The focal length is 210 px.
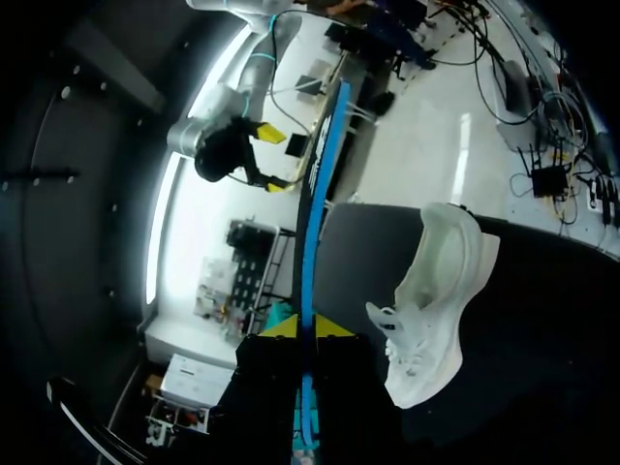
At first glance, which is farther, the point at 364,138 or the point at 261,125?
the point at 364,138

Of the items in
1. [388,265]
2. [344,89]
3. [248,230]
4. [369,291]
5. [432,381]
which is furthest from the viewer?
[248,230]

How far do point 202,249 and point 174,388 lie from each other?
89.18 inches

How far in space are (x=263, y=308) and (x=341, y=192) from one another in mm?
2199

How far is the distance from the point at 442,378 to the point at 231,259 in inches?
119.52

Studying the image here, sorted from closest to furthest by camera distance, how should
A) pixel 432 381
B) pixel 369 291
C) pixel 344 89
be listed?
pixel 344 89
pixel 432 381
pixel 369 291

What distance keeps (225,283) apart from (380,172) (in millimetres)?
2593

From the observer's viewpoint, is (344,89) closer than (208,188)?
Yes

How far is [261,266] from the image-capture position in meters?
2.759

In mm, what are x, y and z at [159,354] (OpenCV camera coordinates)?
(-2689, 2108, 2532)

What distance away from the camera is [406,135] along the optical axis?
1.700m

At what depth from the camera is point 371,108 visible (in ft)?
7.539

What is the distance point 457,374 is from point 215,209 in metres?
3.164

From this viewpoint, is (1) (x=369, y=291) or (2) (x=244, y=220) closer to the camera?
(1) (x=369, y=291)

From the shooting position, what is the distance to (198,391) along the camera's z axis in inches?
79.25

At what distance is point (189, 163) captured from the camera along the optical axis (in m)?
2.632

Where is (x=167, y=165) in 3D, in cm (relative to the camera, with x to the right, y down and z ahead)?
(-185.8, -96.1, 211.8)

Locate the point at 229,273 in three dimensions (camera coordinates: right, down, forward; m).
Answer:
(-1.160, 0.529, 2.840)

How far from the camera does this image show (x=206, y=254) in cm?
295.4

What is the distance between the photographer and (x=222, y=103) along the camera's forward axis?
34.5 centimetres

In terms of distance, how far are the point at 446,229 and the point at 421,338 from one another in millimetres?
127

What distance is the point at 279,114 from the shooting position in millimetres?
2678

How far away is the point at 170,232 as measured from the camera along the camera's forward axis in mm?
2807
